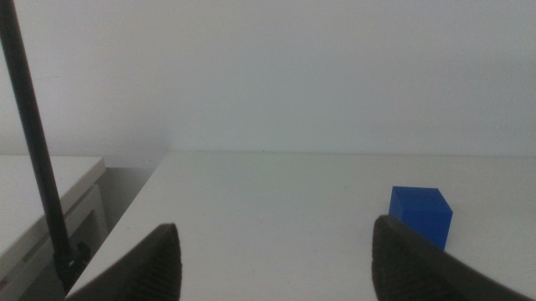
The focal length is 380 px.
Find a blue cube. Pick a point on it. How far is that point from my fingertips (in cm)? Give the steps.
Where the fingertips would meet: pixel (284, 243), depth ≈ 11.9 cm
Blue cube: pixel (420, 214), depth ≈ 38.8 cm
Ahead = object depth − fingertip depth = 38.8 − 11.9 = 26.9 cm
Right of the fingertips ≈ 14.8 cm
Down from the fingertips ≈ 3.5 cm
Total distance = √(ahead² + right² + down²) = √(26.9² + 14.8² + 3.5²) = 30.9 cm
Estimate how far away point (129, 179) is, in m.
0.717
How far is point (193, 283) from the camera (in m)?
0.381
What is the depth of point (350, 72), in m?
0.604
